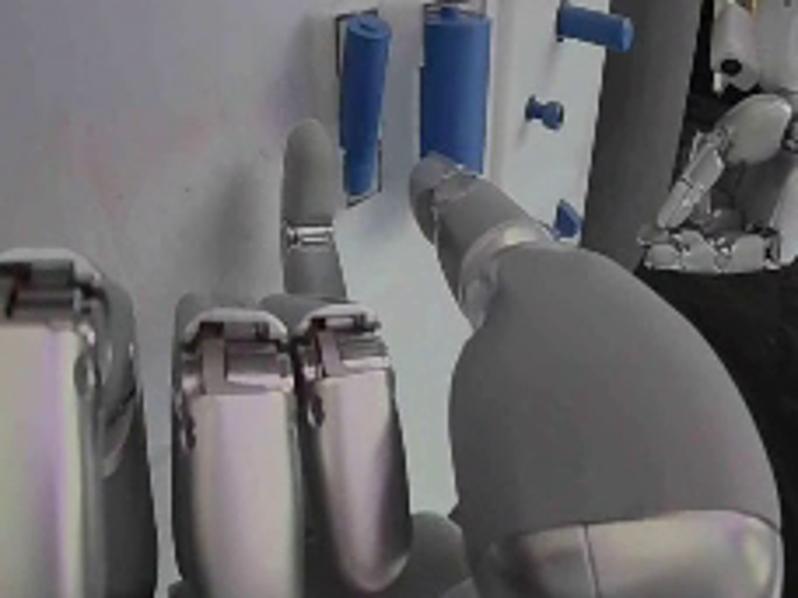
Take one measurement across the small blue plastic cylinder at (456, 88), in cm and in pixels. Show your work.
True size: about 2.5 cm
Edges: (420, 86), (487, 90)
Size in the image = sqrt((487 - 420)^2 + (90 - 86)^2) = 67 px
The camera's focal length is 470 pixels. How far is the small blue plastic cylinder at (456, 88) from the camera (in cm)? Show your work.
Depth = focal length * true size / size in the image = 470 * 2.5 / 67 = 17.5 cm
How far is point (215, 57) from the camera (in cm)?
12.6
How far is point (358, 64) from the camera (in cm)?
14.0
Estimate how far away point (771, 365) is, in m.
0.872
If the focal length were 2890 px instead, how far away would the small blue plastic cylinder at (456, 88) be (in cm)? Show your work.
Depth = focal length * true size / size in the image = 2890 * 2.5 / 67 = 107.8 cm
